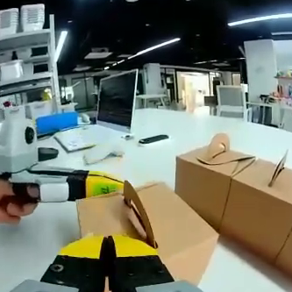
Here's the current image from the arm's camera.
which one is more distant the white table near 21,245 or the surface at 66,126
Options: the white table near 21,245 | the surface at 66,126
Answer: the surface at 66,126
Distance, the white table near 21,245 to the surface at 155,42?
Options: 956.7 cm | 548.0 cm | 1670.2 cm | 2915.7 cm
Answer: 548.0 cm
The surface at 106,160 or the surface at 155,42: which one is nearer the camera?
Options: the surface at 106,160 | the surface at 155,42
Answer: the surface at 106,160
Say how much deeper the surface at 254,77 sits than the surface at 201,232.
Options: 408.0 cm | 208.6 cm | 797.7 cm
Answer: 408.0 cm
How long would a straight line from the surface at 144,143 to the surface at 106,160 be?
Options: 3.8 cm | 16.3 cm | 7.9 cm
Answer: 16.3 cm
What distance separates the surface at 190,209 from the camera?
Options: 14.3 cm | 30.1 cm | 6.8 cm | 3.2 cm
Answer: 14.3 cm
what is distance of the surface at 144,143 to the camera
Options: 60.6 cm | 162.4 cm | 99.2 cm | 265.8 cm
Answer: 60.6 cm
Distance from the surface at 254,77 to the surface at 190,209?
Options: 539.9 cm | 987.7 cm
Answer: 539.9 cm
